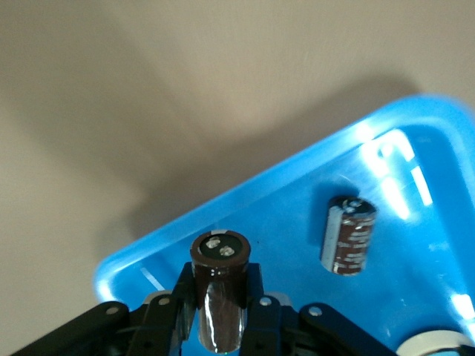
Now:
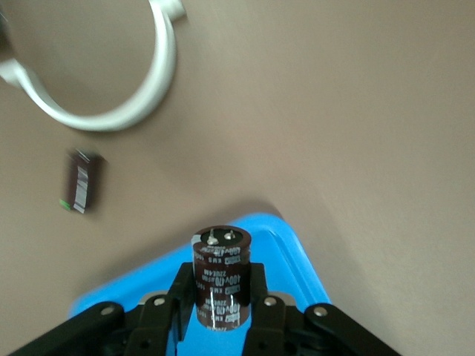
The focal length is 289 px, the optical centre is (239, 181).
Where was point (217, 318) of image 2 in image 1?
moved
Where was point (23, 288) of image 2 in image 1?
[11, 244]
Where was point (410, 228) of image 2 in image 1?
out of view
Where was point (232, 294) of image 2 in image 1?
moved
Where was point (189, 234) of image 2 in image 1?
[261, 145]
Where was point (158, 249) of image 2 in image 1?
[210, 173]
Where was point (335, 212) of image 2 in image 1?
out of view
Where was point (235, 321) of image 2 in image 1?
moved
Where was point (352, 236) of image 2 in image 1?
out of view
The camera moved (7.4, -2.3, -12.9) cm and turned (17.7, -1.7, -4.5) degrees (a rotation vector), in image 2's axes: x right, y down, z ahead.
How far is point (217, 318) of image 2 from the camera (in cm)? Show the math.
Same point in image 1: it moved, so can't triangulate
Depth by eye ≈ 14.3 cm
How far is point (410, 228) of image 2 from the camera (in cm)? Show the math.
Same point in image 1: out of view, so can't triangulate
Depth by eye ≈ 29.1 cm
